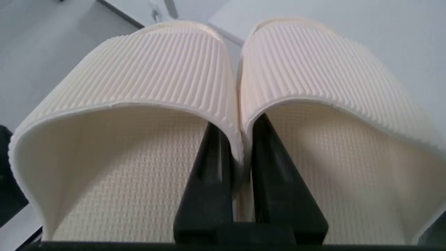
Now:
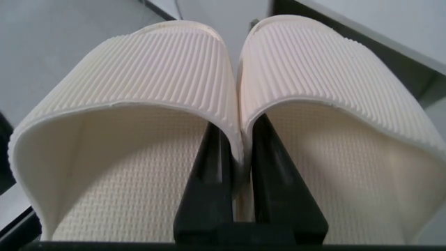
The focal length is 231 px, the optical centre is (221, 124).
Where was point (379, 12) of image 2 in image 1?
out of view
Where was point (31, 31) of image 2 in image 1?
[46, 74]
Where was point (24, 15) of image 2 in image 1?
[38, 58]
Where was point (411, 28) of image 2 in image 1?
out of view
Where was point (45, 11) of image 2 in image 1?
[59, 53]
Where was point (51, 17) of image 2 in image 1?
[65, 59]
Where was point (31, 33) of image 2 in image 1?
[45, 76]
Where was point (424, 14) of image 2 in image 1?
out of view
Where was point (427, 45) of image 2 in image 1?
out of view
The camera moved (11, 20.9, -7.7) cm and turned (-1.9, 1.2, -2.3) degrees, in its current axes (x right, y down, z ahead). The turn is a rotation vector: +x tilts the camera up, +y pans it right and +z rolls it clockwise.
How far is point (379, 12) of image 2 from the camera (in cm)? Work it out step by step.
Match in image 1: out of view, so can't triangulate
Depth by eye ≈ 29.0 cm
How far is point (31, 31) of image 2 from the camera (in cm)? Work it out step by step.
Match in image 1: (46, 74)
Lens distortion: small
With the camera's turn undone = (46, 74) rotated by (1.9, -1.2, 2.3) degrees = (39, 58)
Parallax in y = 58 − 31 = 27 px
Pixels from centre = 58 − 124 = -66 px
Depth = (focal length × move down − pixels from centre × move ahead) ÷ parallax = (231 × 20.9 − (-66) × (-7.7)) ÷ 27 = (4827.9 − 508.2) ÷ 27 = 4319.7 ÷ 27 = 160.0 cm
